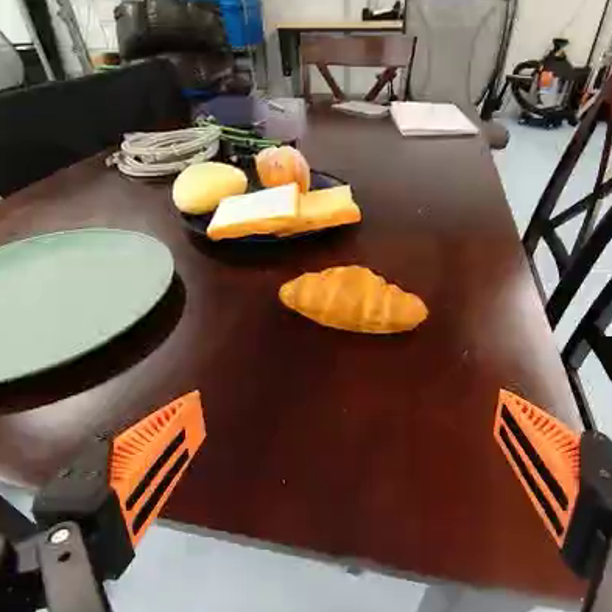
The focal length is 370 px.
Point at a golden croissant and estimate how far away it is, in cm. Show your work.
Position in the image: (354, 301)
Opposite edges: (281, 289), (427, 307)
Size in pixels = √((427 - 281)² + (307 - 289)²) = 147 px
Real size ≈ 13.9 cm
Depth = focal length × real size / size in pixels = 370 × 13.9 / 147 = 35.0 cm
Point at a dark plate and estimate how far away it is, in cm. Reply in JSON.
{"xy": [251, 246], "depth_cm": 46.2}
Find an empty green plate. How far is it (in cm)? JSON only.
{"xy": [33, 306], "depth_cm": 35.4}
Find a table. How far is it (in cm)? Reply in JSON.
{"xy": [348, 478], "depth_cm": 24.0}
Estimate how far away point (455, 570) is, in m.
0.201
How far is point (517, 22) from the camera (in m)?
3.483
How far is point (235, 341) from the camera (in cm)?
33.4
